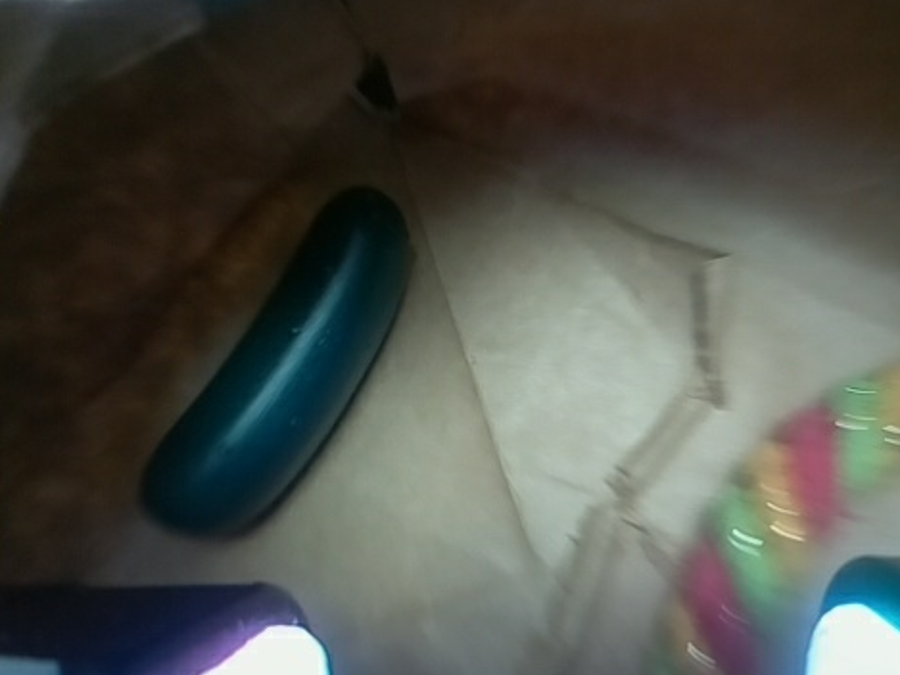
* **object length the pickle at column 281, row 365:** 7.5cm
* **the pickle at column 281, row 365 width, estimated:** 2.3cm
* **camera range to the pickle at column 281, row 365:** 11.6cm
